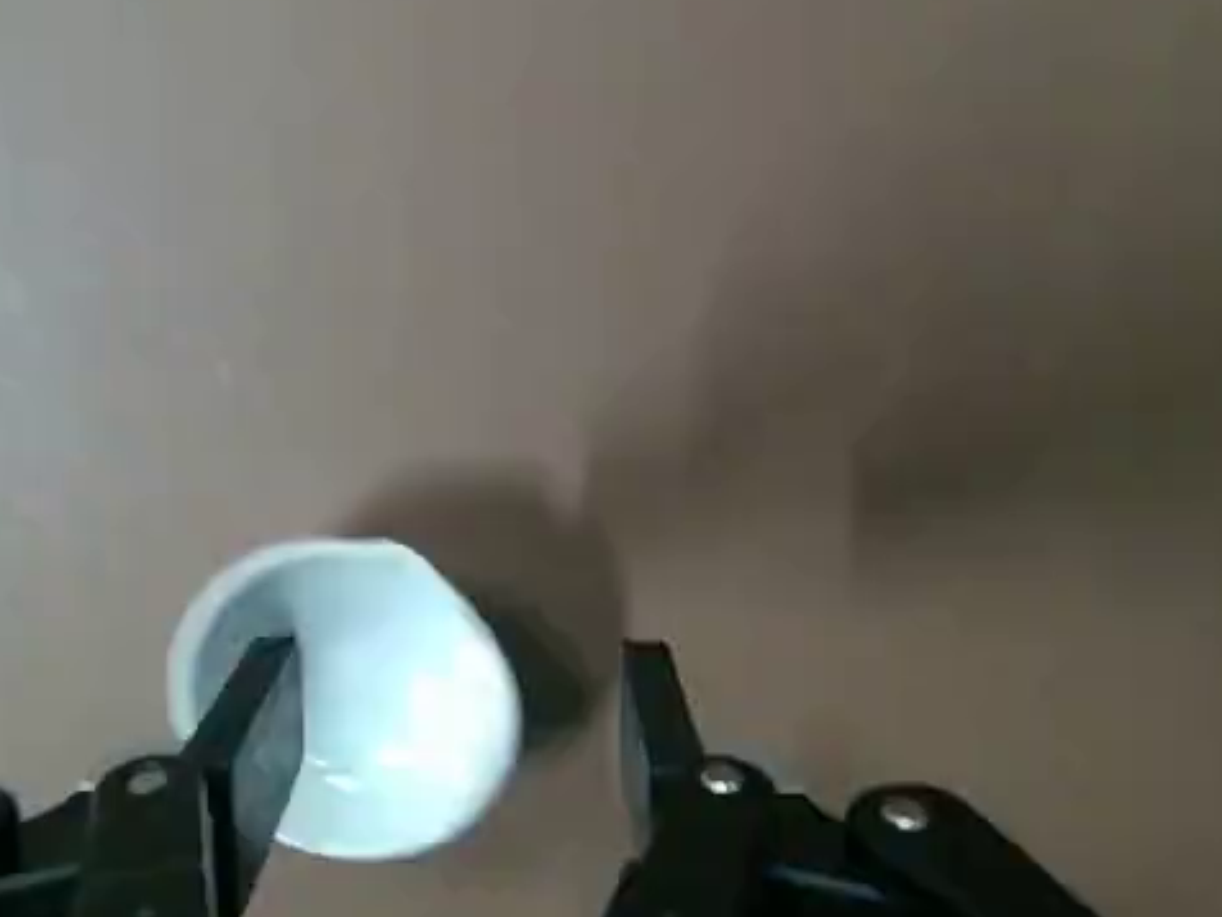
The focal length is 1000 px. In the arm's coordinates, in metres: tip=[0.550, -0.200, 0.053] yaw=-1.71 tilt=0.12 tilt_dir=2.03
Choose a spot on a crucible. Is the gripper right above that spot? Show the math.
Crucible: pixel (406, 723)
Spot straight below the gripper: (501, 558)
Error right in the image ≈ -0.019 m
Error up in the image ≈ -0.032 m
Image right, in the arm's axes = (cos(yaw), sin(yaw)) = (cos(-1.71), sin(-1.71)) = (-0.139, -0.990)
Image up, in the arm's axes = (-sin(yaw), cos(yaw)) = (0.990, -0.139)
Move = error right * image right + error up * image up = -0.019 * (-0.139, -0.990) + (-0.032) * (0.990, -0.139) = (-0.029, 0.023) m
Goal = tip + move = (0.550, -0.200) + (-0.029, 0.023) = (0.521, -0.177) m
Length of the move = sqrt((-0.029)^2 + 0.023^2) = 0.037 m
Lined up (within 0.02 m)? 0.037 >= 0.02, so no
